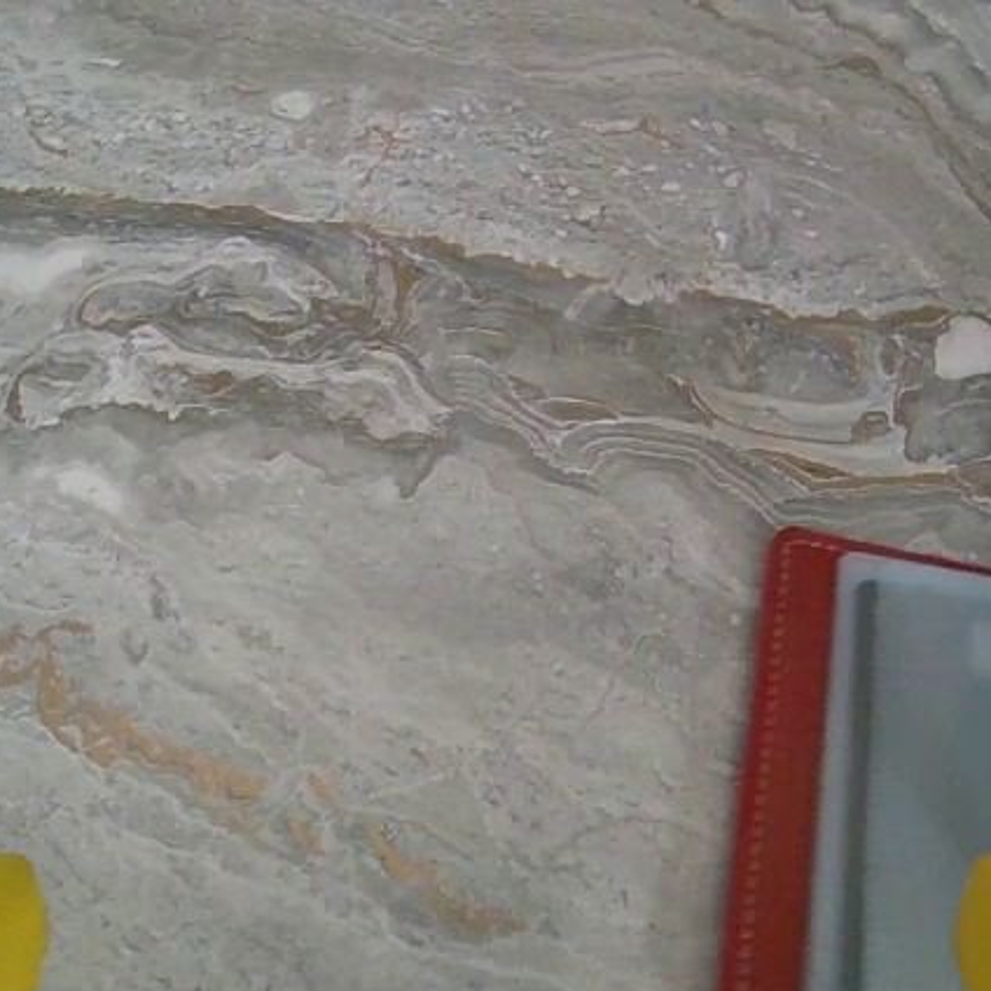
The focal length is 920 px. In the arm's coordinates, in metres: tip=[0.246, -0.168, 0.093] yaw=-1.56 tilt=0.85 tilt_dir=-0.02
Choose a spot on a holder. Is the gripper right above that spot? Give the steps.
Holder: pixel (943, 821)
Spot straight below the gripper: (484, 929)
Gap right in the image ≈ 0.086 m
Gap up in the image ≈ 0.019 m
Image right, in the arm's axes = (cos(yaw), sin(yaw)) = (cos(-1.56), sin(-1.56)) = (0.011, -1.000)
Image up, in the arm's axes = (-sin(yaw), cos(yaw)) = (1.000, 0.011)
Move = gap right · image right + gap up · image up = 0.086 · (0.011, -1.000) + 0.019 · (1.000, 0.011) = (0.020, -0.086) m
Target = tip + move = (0.246, -0.168) + (0.020, -0.086) = (0.266, -0.254) m
Distance to move = √(0.020² + (-0.086)²) = 0.088 m
Lined up (within 0.02 m)? 0.088 ≥ 0.02, so no
